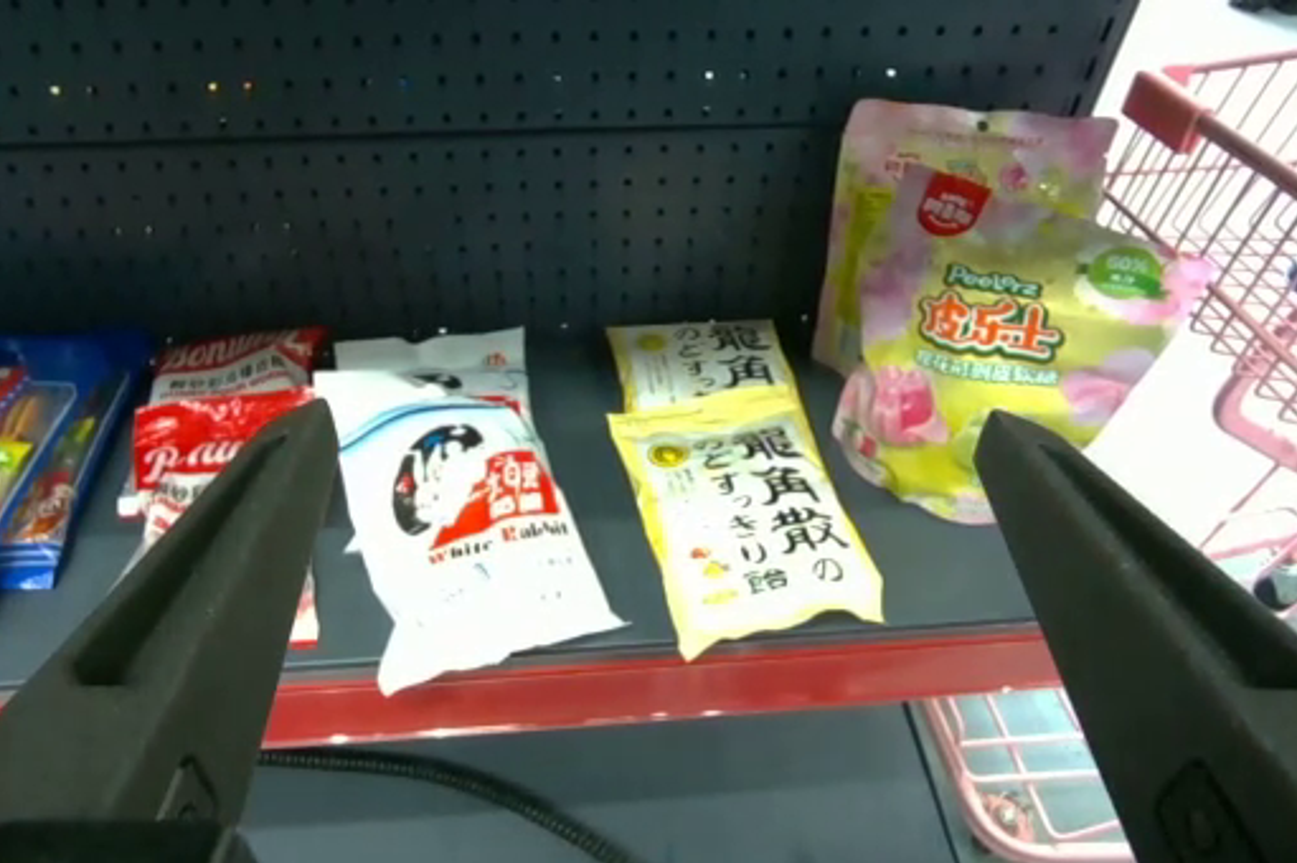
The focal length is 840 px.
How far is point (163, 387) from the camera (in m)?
0.583
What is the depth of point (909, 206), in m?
0.488
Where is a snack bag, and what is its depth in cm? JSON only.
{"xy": [1026, 305], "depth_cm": 45.1}
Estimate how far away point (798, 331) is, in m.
0.648
